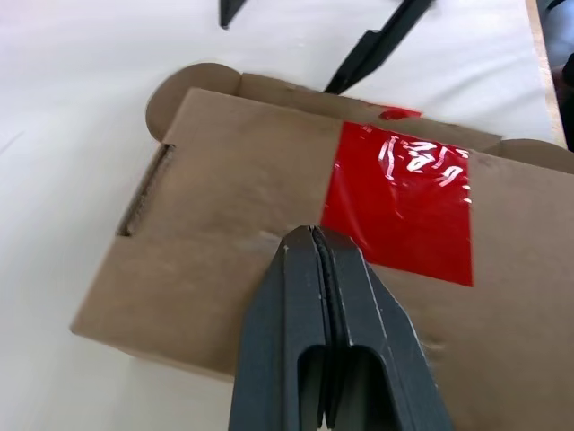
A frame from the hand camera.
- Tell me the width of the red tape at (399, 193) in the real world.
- approx. 4.4cm
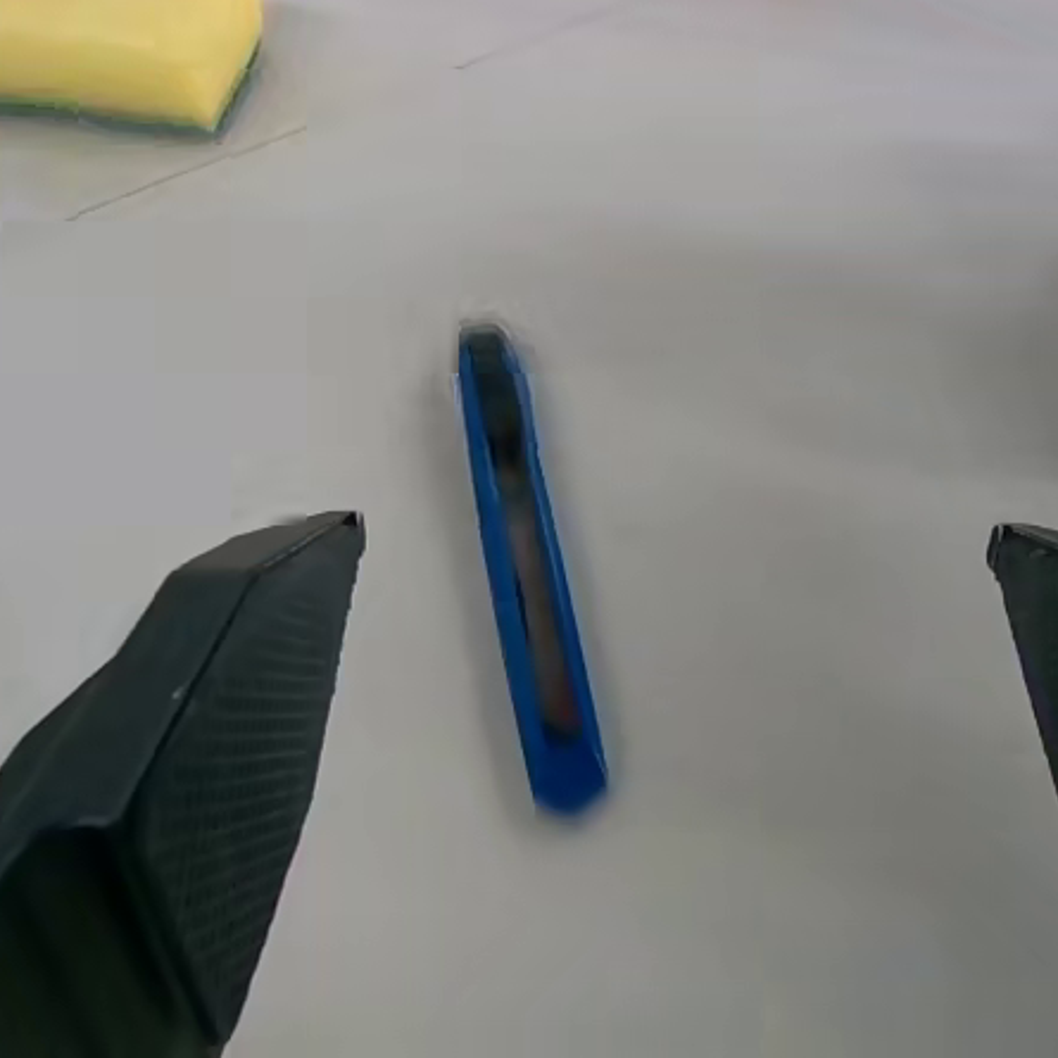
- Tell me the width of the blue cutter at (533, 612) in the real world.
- approx. 1.4cm
